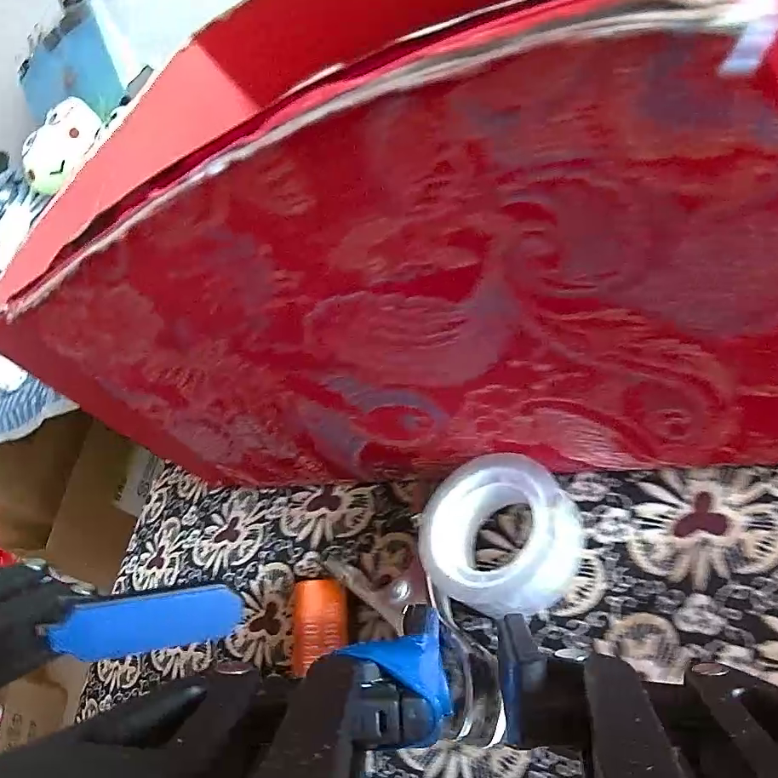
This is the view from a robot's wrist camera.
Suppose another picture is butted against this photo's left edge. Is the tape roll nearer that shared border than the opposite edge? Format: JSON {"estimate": "no"}
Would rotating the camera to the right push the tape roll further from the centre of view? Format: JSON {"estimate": "no"}
